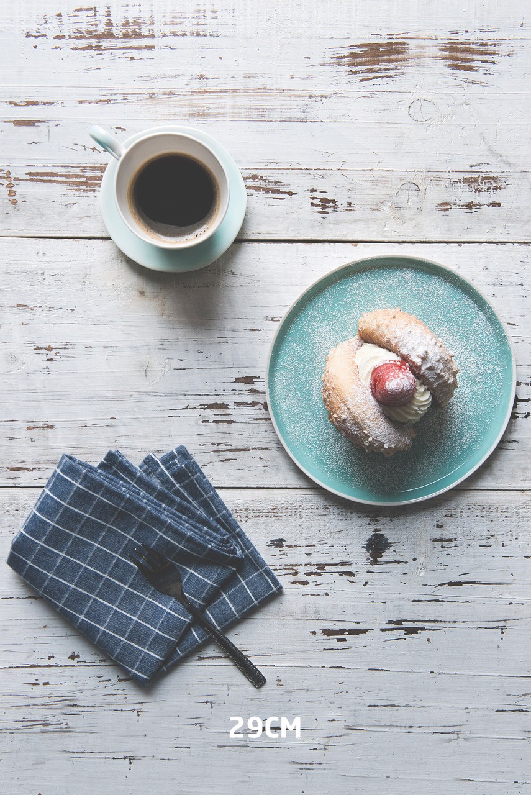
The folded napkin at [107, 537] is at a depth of 0.724 m.
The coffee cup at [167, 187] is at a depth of 0.697 m.
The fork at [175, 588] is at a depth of 0.726 m.
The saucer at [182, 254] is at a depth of 0.717 m.
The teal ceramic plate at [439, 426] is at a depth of 0.716 m.
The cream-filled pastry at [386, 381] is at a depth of 0.642 m.
